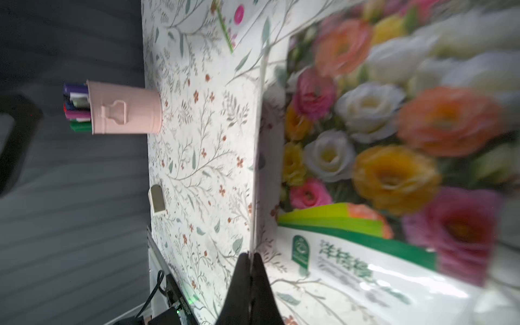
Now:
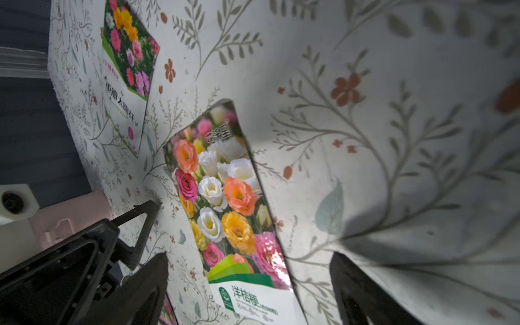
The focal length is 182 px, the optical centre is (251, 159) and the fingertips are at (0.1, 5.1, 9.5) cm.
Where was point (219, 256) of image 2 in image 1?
[321, 199]
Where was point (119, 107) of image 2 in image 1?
out of view
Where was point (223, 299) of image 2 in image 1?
[295, 250]
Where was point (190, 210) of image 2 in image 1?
[300, 130]
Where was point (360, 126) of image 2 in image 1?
out of view
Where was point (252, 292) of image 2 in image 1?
[366, 260]
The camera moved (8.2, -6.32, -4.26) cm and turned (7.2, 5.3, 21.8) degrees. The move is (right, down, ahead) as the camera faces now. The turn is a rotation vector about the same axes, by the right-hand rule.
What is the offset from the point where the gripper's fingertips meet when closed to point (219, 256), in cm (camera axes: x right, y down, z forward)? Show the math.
Match in image 1: (321, 199)
Lens distortion: small
Without the rotation = (321, 199) rotated by (-7.2, -5.3, -21.8) degrees = (318, 195)
Parallax in x = 318 − 219 = 99 px
Pixels from centre = 318 − 251 = 67 px
Depth = (focal length × move right − pixels from centre × move ahead) / parallax = (182 × 8.2 − 67 × (-4.26)) / 99 = (1492.4 − (-285.42)) / 99 = 1777.82 / 99 = 18.0 cm
Right of the camera ≈ -3.2 cm
Down from the camera ≈ 8.9 cm
Offset = (right, down, depth) − fingertips = (-3.2, 8.9, 18.0) − (0.1, 5.1, 9.5) = (-3.3, 3.8, 8.5) cm
Between the fingers? no
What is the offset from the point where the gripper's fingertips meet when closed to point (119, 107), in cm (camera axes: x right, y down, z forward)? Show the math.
Match in image 1: out of view, so can't triangulate
Estimated depth ≈ 24.0 cm
Right of the camera ≈ -17.5 cm
Down from the camera ≈ -6.4 cm
Offset = (right, down, depth) − fingertips = (-17.5, -6.4, 24.0) − (0.1, 5.1, 9.5) = (-17.6, -11.5, 14.5) cm
Between the fingers? no
